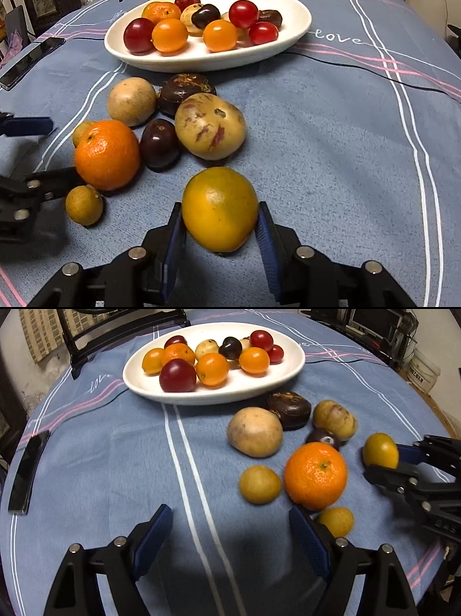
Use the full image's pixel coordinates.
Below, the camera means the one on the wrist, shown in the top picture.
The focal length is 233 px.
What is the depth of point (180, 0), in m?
0.28
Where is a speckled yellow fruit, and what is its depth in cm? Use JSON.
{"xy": [209, 126], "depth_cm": 13.1}
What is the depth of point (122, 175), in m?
0.13
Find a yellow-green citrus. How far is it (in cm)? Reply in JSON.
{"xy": [220, 208], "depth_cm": 9.8}
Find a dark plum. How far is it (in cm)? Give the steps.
Location: (160, 142)
Edges: (140, 151), (178, 138)
Apparent size = sqrt((178 - 140)^2 + (151 - 138)^2) = 40 px
Physical size: about 2.6 cm
Distance = focal length * physical size / apparent size = 233 * 2.6 / 40 = 15.1 cm
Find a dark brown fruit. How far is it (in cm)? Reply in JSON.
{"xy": [186, 88], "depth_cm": 16.7}
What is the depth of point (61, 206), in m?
0.14
